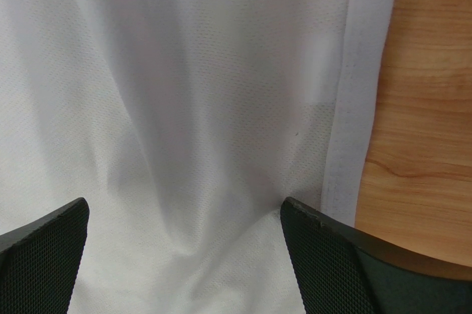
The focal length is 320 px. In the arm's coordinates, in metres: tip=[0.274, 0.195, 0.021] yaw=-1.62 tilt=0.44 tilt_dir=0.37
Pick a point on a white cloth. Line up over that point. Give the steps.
White cloth: pixel (135, 98)
Where the gripper would land: (191, 189)
Offset right in the picture ≈ -0.024 m
Offset up in the picture ≈ 0.045 m
Picture right, in the arm's axes = (cos(yaw), sin(yaw)) = (cos(-1.62), sin(-1.62)) = (-0.049, -0.999)
Picture up, in the arm's axes = (-sin(yaw), cos(yaw)) = (0.999, -0.049)
Move = offset right × picture right + offset up × picture up = -0.024 × (-0.049, -0.999) + 0.045 × (0.999, -0.049) = (0.046, 0.022) m
Goal = tip + move = (0.274, 0.195) + (0.046, 0.022) = (0.320, 0.217) m
Length of the move = √(0.046² + 0.022²) = 0.051 m
Lined up already (within 0.02 m)? 0.051 ≥ 0.02, so no
